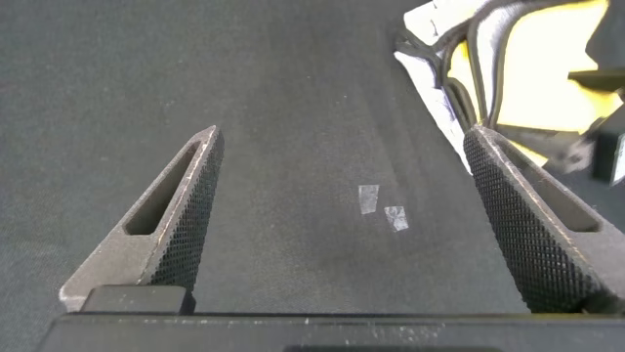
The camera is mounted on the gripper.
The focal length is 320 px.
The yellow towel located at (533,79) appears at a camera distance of two hundred eighty-four millimetres.
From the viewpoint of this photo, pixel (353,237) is three hundred eight millimetres away.
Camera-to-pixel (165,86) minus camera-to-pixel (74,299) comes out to two hundred twenty millimetres.
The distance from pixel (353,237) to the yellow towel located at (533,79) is two hundred twenty millimetres.
